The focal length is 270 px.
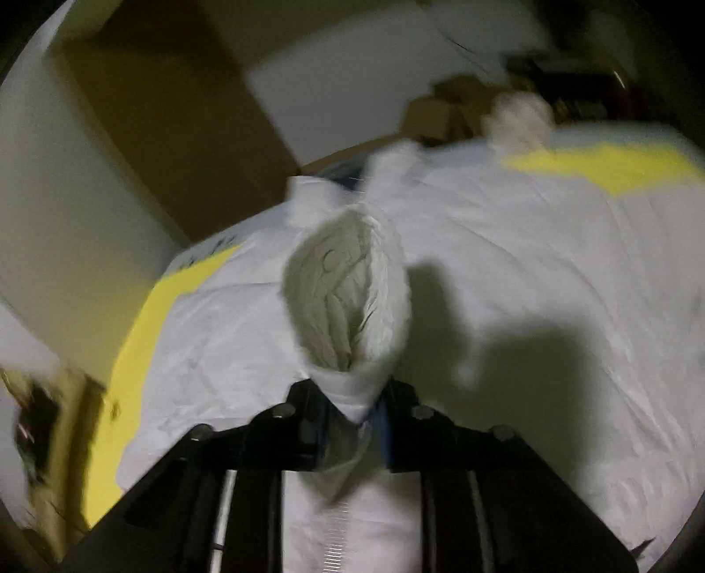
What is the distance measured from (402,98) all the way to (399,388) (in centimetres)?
184.0

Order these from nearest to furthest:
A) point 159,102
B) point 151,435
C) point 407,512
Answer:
point 407,512
point 151,435
point 159,102

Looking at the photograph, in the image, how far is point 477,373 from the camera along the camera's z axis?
0.125 meters

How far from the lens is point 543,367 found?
10.9 cm

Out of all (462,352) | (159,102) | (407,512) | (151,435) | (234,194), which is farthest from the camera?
(234,194)

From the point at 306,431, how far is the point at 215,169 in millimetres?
1292

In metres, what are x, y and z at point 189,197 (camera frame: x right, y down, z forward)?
(-0.633, -0.386, 0.865)

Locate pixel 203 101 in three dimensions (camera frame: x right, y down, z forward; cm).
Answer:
(-74.9, -98.9, 94.8)

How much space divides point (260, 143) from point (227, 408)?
1.666 m

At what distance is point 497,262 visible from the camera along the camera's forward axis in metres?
0.152

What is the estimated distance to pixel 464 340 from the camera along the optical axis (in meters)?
0.138

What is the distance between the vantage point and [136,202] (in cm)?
62.6

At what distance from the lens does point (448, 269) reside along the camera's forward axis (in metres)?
0.167

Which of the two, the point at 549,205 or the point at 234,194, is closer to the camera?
the point at 549,205

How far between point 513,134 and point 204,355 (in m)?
0.436

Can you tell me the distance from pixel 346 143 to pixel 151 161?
4.399ft

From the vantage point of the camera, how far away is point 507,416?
10.5cm

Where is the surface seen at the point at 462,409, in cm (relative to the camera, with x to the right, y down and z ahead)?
(5.5, 5.6, 11.8)

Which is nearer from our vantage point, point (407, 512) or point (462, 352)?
point (407, 512)

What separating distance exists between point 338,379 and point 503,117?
0.369 m

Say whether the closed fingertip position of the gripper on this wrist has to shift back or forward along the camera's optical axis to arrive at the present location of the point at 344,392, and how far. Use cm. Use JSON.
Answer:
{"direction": "back", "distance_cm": 4.7}

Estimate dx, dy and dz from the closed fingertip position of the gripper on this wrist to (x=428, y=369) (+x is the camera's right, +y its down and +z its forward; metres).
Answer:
(0.041, 0.003, 0.011)

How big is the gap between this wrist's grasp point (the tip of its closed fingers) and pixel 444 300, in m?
0.070

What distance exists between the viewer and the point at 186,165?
855 millimetres

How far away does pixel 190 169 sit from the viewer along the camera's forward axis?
34.48 inches

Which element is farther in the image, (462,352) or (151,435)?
(151,435)

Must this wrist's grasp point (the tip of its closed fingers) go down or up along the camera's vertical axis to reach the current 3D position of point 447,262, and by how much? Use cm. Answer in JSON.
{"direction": "up", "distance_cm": 5.9}
